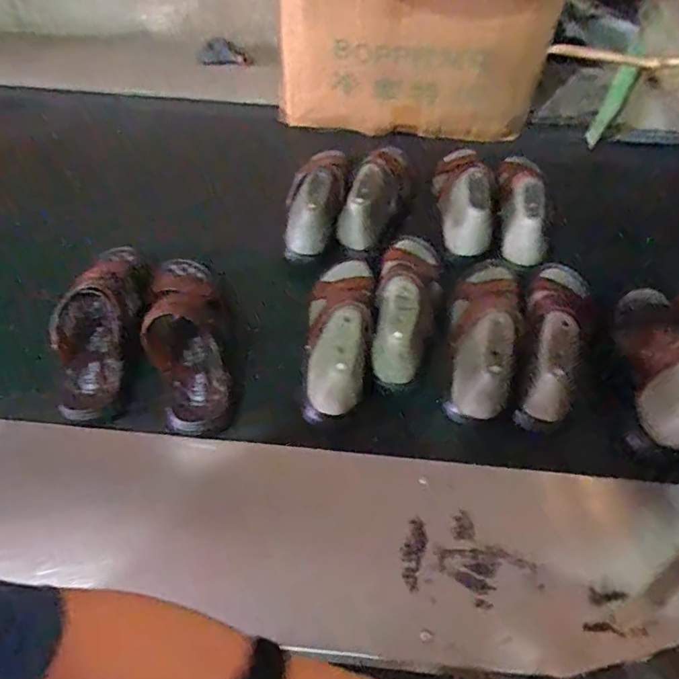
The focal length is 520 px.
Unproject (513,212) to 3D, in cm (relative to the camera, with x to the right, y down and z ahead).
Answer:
(28.2, -20.5, 84.5)

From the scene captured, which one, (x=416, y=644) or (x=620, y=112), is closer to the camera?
(x=416, y=644)

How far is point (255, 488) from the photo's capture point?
2.120 ft

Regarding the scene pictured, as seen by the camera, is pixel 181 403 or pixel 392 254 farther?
pixel 392 254

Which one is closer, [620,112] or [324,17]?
[324,17]

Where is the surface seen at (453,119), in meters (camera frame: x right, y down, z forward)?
(0.233, -0.451, 1.070)

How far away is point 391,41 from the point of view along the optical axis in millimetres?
908

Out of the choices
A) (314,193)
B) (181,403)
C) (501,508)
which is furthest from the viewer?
(314,193)

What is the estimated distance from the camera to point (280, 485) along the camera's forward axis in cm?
64.9

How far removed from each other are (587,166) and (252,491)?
3.123ft

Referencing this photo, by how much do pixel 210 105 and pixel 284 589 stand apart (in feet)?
3.385

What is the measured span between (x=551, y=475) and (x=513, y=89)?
0.757 meters

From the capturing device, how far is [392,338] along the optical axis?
26.64 inches

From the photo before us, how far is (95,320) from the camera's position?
791mm

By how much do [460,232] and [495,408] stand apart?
32.2cm

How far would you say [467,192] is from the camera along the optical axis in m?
0.878

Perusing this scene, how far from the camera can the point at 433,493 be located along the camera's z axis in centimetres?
64.2

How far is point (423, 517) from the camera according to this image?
0.627m

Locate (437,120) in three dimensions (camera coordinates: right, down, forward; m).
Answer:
(0.202, -0.451, 1.073)

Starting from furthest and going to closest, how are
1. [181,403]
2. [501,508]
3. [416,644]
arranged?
[181,403] → [501,508] → [416,644]

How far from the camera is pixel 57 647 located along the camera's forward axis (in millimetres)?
255

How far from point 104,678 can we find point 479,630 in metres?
0.430

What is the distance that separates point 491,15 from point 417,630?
94.4cm
